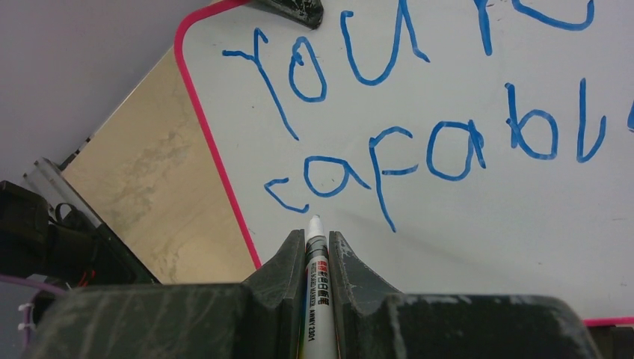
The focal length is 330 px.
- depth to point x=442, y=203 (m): 0.23
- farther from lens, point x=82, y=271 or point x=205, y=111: point x=82, y=271
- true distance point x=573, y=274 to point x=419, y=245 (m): 0.11
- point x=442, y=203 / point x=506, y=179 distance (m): 0.04
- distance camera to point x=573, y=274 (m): 0.23
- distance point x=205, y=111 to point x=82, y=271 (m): 0.35
